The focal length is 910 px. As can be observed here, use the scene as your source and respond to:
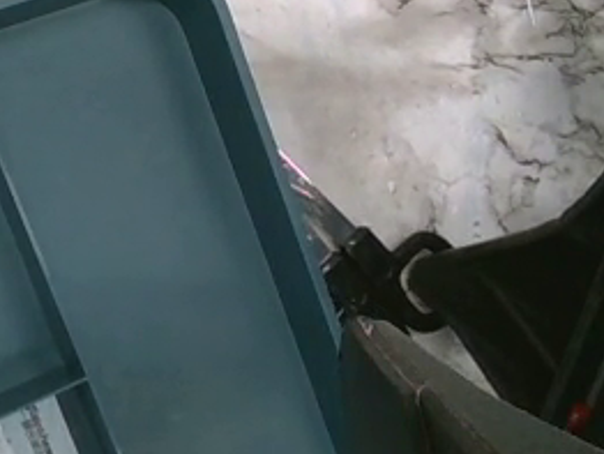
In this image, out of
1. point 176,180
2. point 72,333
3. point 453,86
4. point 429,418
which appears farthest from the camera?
point 453,86

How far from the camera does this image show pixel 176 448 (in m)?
0.286

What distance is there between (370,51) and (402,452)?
23.2cm

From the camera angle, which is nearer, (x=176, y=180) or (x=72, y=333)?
(x=72, y=333)

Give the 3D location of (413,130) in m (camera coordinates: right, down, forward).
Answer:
(0.039, -0.035, 0.335)

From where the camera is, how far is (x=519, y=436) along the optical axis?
0.097m

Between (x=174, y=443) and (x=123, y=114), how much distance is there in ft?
0.347

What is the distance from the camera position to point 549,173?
36.4cm

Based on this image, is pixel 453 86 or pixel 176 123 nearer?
pixel 176 123

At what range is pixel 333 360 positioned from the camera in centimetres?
29.7

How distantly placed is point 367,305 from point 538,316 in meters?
0.059

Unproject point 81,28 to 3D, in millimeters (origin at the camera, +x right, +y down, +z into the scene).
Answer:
(-68, -61, 273)

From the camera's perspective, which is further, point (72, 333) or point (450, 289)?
point (450, 289)

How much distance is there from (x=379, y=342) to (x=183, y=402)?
0.548 ft

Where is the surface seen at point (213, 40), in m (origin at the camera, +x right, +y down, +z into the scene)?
(-0.028, -0.058, 0.278)

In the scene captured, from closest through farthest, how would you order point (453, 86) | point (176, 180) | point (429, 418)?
point (429, 418)
point (176, 180)
point (453, 86)

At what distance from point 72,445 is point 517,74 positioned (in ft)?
0.706

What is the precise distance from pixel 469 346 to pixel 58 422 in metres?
0.134

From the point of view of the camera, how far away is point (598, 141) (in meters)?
0.376

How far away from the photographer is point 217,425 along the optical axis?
293 mm

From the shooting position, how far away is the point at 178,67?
289mm

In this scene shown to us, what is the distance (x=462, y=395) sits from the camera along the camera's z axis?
110 mm

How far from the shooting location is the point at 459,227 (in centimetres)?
34.3
